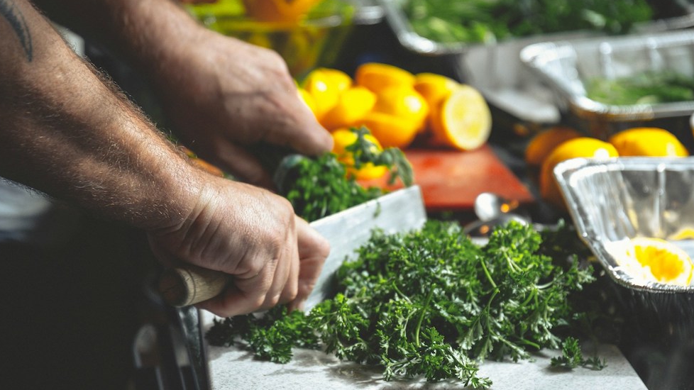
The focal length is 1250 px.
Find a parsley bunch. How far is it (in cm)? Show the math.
Location: (432, 306)
Opposite edges: (207, 337), (592, 279)
Span in pixels = √((592 − 207)² + (337 − 279)²) = 389 px
Physical span ≈ 26.7 cm
Depth = focal length × physical span / span in pixels = 1250 × 26.7 / 389 = 85.8 cm
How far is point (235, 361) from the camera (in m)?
0.853
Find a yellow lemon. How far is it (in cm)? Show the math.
Location: (653, 260)
Opposite edges: (607, 247), (692, 271)
Span in pixels = √((692 − 607)² + (271 − 247)²) = 88 px
Physical span ≈ 6.4 cm
Depth = focal length × physical span / span in pixels = 1250 × 6.4 / 88 = 90.9 cm
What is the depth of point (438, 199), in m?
1.121
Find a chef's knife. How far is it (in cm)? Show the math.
Location: (333, 228)
Opposite edges: (161, 292), (422, 200)
Span in pixels = √((422 − 161)² + (292 − 200)²) = 277 px
Physical span ≈ 20.6 cm
Depth = focal length × physical span / span in pixels = 1250 × 20.6 / 277 = 93.0 cm
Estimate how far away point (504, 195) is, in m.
1.130
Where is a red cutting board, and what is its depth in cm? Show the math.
Location: (459, 178)
Opposite edges: (359, 181), (527, 188)
Span in pixels = √((527 − 359)² + (188 − 181)²) = 168 px
Physical span ≈ 15.9 cm
Depth = focal length × physical span / span in pixels = 1250 × 15.9 / 168 = 118.3 cm
